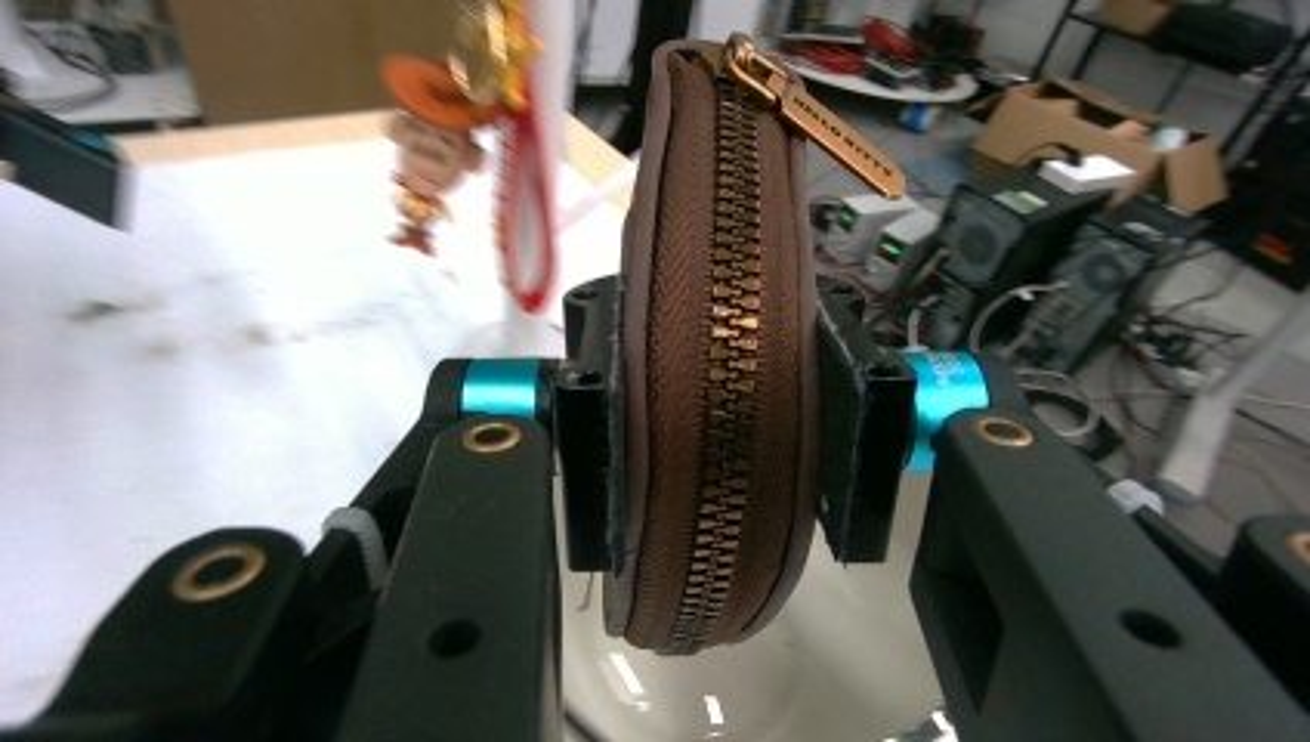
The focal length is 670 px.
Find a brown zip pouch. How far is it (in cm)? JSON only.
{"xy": [715, 335], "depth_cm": 9.5}
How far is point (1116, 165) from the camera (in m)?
1.43
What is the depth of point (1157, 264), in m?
1.26
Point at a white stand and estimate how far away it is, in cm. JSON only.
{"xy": [1203, 434], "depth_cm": 126.2}
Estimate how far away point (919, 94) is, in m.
2.56
